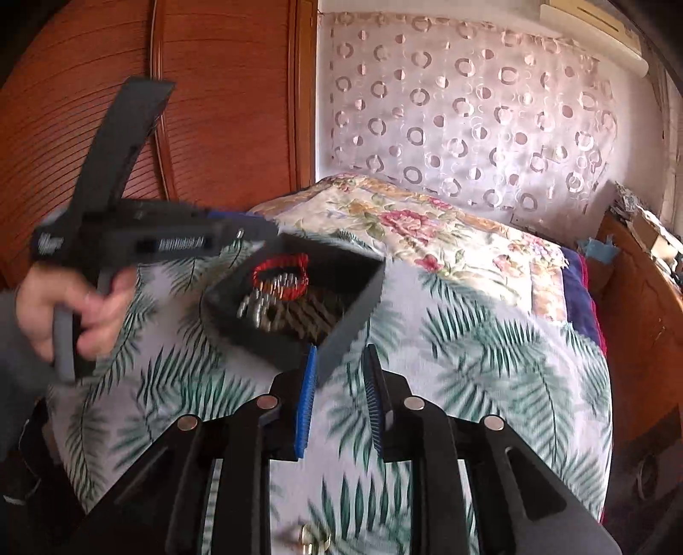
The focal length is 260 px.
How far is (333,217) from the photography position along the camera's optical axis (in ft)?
3.414

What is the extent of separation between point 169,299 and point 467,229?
1.152 metres

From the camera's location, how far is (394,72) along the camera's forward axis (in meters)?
1.430

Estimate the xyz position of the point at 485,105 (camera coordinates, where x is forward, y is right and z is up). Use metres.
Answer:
(1.272, 1.001, 1.259)

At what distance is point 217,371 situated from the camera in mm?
217

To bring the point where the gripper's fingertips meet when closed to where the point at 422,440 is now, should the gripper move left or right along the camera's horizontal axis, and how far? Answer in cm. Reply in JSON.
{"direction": "right", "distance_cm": 2.2}

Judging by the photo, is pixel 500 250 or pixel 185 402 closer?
pixel 185 402

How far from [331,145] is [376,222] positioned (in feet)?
4.697

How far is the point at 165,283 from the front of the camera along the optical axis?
0.313 metres

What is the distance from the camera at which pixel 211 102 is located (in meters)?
0.717

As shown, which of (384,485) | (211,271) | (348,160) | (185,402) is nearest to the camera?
(384,485)

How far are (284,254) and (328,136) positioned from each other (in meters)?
2.144

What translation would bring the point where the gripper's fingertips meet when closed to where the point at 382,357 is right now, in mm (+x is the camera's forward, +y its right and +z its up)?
(104, 37, -27)

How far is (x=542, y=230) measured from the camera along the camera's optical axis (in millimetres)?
1513

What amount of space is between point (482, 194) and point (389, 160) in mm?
777

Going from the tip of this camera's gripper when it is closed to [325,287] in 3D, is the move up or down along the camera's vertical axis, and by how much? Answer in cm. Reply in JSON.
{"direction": "up", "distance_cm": 3.7}

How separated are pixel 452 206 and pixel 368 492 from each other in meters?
1.321

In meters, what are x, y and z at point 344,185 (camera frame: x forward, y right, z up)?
(1.284, 0.021, 0.531)

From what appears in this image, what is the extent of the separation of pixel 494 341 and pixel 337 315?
0.171 m

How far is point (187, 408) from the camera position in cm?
18.5

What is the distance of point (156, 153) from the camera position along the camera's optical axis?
649 millimetres

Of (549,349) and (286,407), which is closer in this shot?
(286,407)

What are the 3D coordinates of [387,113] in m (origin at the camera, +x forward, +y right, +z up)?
(1.671, 0.363, 1.346)

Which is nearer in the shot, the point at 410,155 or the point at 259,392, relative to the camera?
the point at 259,392

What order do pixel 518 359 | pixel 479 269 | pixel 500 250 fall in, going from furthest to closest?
pixel 500 250, pixel 479 269, pixel 518 359

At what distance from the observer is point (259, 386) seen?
20.8 cm

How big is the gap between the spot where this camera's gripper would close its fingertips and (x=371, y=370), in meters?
0.031
